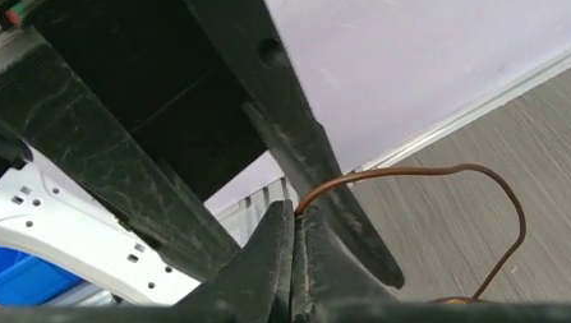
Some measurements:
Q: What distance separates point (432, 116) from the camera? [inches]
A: 30.3 inches
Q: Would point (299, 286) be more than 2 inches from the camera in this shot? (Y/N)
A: Y
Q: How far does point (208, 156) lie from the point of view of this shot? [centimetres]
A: 19.4 centimetres
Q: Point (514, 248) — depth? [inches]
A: 19.9 inches
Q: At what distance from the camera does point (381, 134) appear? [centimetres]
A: 77.6 centimetres
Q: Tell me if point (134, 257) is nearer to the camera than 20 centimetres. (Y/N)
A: N
